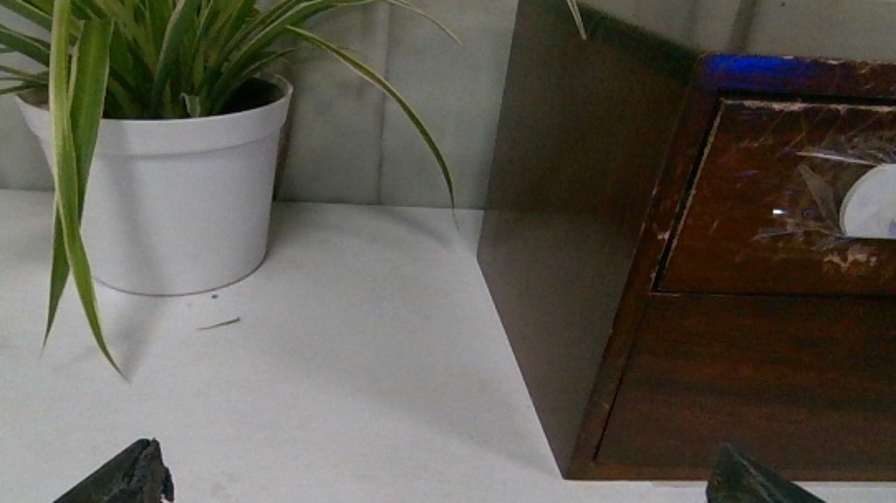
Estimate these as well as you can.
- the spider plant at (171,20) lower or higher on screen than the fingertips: higher
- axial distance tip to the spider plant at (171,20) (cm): 33.1
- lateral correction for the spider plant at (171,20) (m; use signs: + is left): 0.121
